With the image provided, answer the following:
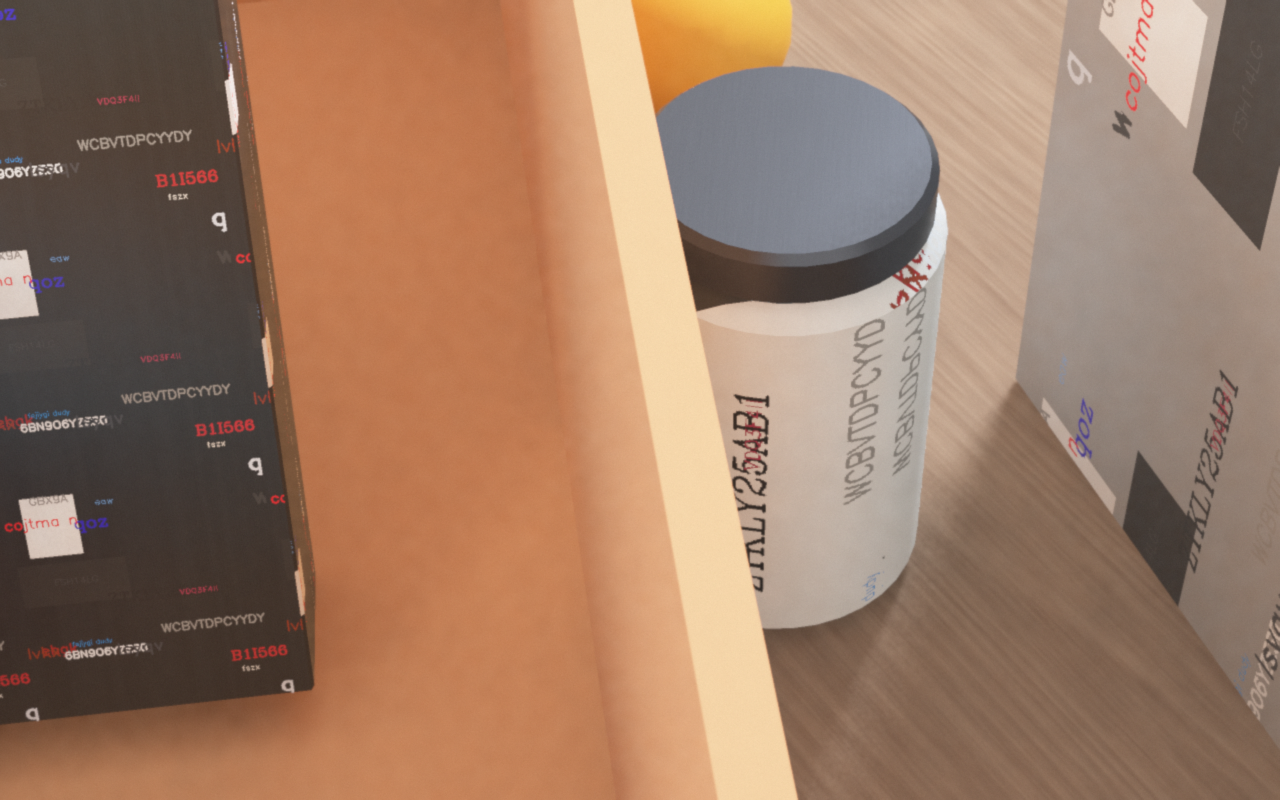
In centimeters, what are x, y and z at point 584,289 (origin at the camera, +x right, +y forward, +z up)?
(-1.1, 48.7, 2.2)

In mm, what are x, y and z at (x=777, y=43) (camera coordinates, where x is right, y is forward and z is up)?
(42, 725, 108)

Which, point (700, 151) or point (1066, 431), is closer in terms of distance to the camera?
point (700, 151)

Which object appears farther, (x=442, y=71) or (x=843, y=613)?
(x=442, y=71)

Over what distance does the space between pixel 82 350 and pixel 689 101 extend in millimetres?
148

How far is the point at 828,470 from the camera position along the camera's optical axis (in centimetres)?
56.2

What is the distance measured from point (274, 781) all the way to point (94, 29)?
0.618 ft

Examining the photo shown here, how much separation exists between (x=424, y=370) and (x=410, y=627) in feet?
0.30

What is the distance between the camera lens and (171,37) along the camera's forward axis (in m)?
0.50

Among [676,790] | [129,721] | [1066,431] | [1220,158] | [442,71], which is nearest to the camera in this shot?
[676,790]

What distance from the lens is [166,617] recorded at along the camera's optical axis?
0.56m

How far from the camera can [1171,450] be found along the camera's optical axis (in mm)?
591

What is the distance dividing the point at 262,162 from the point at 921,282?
27.0cm

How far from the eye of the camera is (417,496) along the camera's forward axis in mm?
639

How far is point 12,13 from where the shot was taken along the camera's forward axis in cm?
49.2

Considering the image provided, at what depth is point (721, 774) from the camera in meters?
0.31

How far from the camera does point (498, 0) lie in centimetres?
79.1

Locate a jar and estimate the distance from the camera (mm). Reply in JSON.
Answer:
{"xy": [813, 320], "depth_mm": 529}
